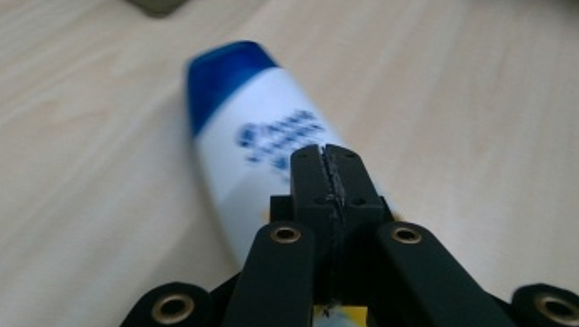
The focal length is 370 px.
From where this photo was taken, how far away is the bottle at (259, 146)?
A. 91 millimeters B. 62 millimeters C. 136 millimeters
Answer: C.
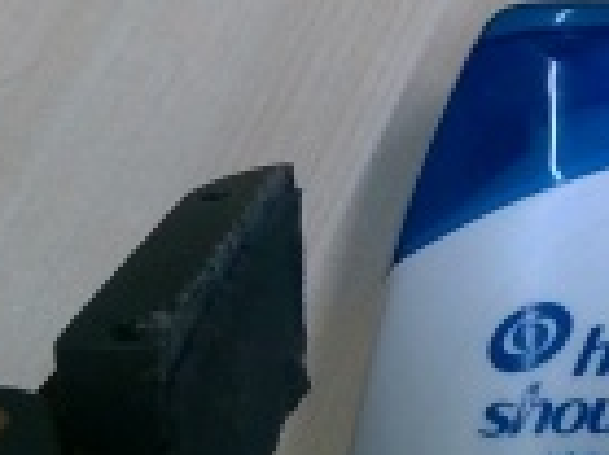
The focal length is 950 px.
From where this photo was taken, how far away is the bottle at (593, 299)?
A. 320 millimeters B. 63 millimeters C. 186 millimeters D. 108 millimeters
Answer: D.
